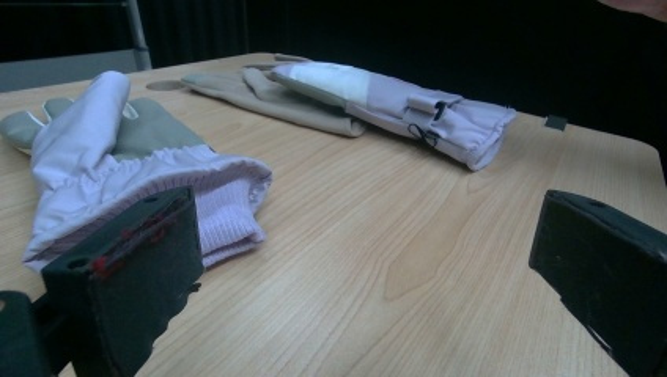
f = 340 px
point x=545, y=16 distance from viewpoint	43.4 centimeters
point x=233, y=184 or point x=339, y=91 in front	point x=233, y=184
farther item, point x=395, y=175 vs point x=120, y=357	point x=395, y=175
